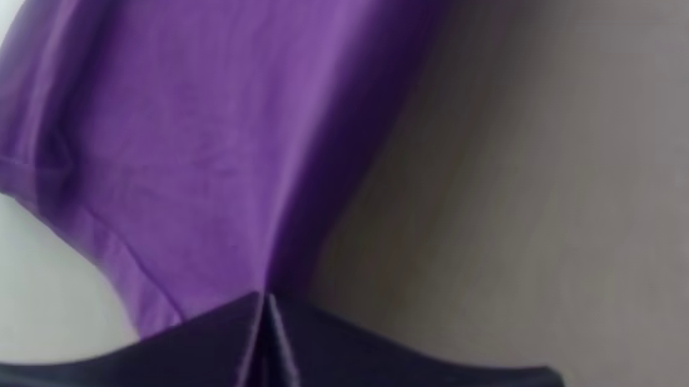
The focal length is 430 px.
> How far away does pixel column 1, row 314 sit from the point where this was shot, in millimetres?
211 millimetres
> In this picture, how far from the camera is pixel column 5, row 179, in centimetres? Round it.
21 centimetres
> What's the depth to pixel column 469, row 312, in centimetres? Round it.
14 centimetres
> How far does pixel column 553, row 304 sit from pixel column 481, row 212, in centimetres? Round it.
4 centimetres
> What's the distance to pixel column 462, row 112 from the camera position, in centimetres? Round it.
15 centimetres
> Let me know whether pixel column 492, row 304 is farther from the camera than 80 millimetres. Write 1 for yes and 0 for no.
1
